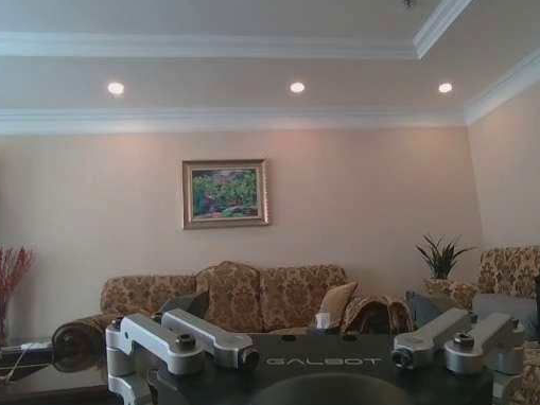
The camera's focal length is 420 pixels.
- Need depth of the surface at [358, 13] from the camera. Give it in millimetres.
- Close to 2929mm.
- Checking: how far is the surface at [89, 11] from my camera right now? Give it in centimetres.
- The surface at [89, 11] sits about 276.6cm away.
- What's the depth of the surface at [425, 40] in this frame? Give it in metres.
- That's 3.205m.
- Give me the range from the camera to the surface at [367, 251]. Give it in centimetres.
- The depth is 403.7cm.
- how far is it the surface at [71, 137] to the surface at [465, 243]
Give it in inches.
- Roughly 156.9in in a straight line.
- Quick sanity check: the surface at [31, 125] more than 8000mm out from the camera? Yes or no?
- no
